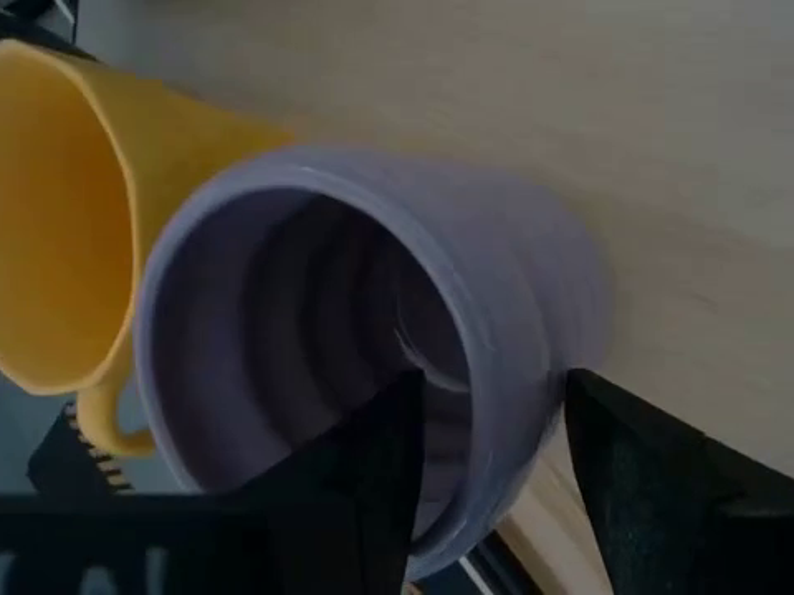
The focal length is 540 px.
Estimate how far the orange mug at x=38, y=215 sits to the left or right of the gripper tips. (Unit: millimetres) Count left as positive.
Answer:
+129
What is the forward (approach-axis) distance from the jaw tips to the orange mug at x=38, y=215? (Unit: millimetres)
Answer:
53
